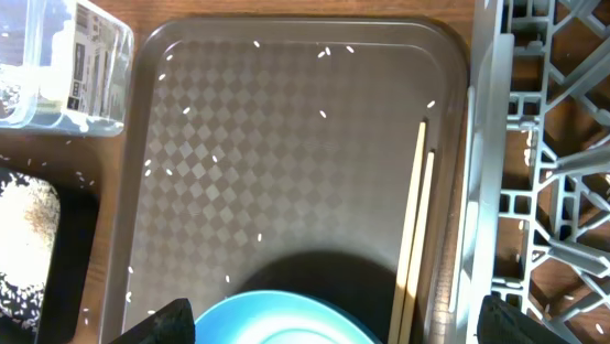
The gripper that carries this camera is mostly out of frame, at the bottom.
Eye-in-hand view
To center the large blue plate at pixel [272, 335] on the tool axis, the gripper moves 6 cm to the left and 16 cm down.
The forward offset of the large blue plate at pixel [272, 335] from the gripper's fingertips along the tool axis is 15 cm.
